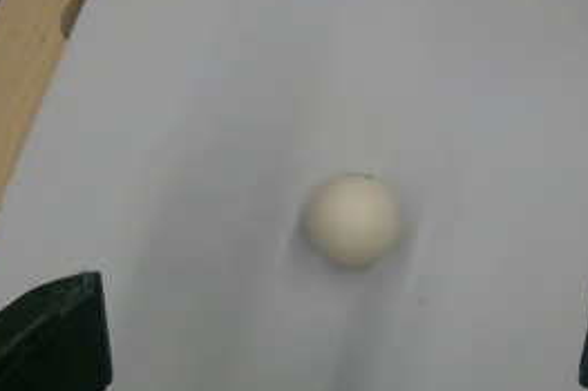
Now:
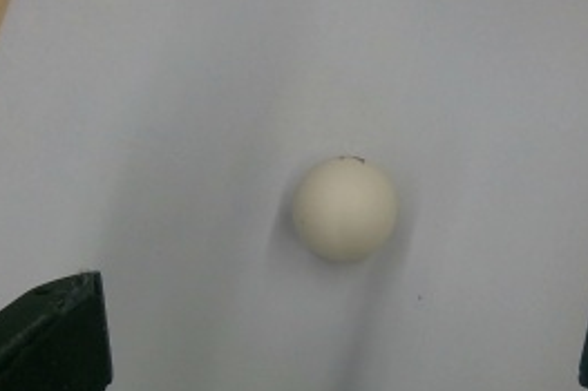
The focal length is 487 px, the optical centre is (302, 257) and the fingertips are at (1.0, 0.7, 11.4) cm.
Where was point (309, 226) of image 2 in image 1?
[322, 235]
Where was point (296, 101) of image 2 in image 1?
[313, 128]
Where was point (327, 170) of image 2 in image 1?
[338, 187]
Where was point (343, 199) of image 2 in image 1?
[350, 211]
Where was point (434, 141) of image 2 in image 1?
[437, 162]
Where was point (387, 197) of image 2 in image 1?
[392, 210]
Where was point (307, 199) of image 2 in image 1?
[320, 212]
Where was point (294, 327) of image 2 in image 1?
[305, 327]
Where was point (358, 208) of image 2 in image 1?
[364, 220]
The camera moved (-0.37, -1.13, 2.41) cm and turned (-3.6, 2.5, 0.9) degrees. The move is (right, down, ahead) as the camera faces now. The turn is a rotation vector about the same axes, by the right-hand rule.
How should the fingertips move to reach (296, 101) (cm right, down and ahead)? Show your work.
In image 1: (313, 128)
Lens distortion: small
Corrected for the turn = (313, 128) rotated by (3.6, -2.5, -0.9) degrees = (289, 95)
Shift in x = 289 - 296 = -7 px, too small to triangulate
Estimated depth ≈ 22.5 cm
Right of the camera = (x - centre x) × depth / focal length = (296 - 302) × 22.5 / 487 = -0.3 cm
Down from the camera = (y - centre y) × depth / focal length = (101 - 257) × 22.5 / 487 = -7.2 cm
Offset = (right, down, depth) - fingertips = (-0.3, -7.2, 22.5) - (1.0, 0.7, 11.4) = (-1.3, -7.9, 11.1) cm
Between the fingers? no
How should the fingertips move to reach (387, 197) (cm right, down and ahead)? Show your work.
In image 1: (392, 210)
Lens distortion: small
Corrected for the turn = (392, 210) rotated by (3.6, -2.5, -0.9) degrees = (370, 178)
Shift in y = 178 - 197 = -19 px
Pixels from centre = 178 - 257 = -79 px
Depth = (focal length × move down - pixels from centre × move ahead) / shift = (487 × (-1.13) - (-79) × 2.41) / (-19) = (-550.31 - (-190.39)) / (-19) = -359.92 / (-19) = 18.9 cm
Right of the camera = (x - centre x) × depth / focal length = (387 - 302) × 18.9 / 487 = 3.3 cm
Down from the camera = (y - centre y) × depth / focal length = (197 - 257) × 18.9 / 487 = -2.3 cm
Offset = (right, down, depth) - fingertips = (3.3, -2.3, 18.9) - (1.0, 0.7, 11.4) = (2.3, -3.0, 7.5) cm
Between the fingers? no
